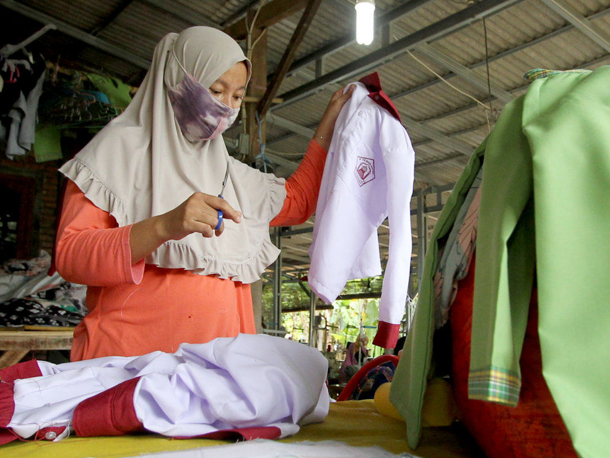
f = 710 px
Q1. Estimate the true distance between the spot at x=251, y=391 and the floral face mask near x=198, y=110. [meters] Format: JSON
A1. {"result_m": 0.736}

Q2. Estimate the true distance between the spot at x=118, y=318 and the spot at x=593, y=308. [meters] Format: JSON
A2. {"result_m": 1.066}

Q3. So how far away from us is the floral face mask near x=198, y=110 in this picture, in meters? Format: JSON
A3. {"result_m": 1.581}

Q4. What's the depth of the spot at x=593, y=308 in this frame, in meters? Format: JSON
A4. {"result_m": 0.708}

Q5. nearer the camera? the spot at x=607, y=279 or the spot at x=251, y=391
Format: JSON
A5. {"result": "spot at x=607, y=279"}

